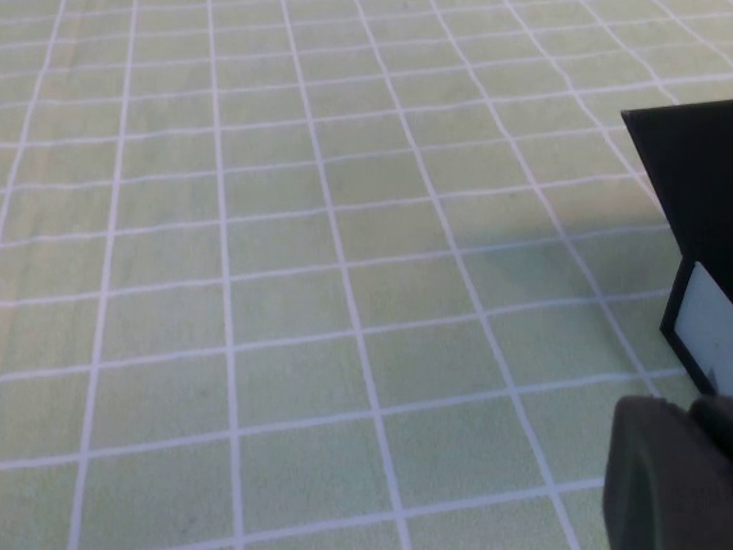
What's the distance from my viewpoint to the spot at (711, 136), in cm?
27.1 centimetres

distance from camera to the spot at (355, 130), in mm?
420 millimetres

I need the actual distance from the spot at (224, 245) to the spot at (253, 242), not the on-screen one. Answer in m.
0.013 metres

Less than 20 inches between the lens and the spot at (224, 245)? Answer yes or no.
yes

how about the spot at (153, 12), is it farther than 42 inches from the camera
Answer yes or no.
no

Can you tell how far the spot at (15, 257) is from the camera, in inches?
13.7 inches

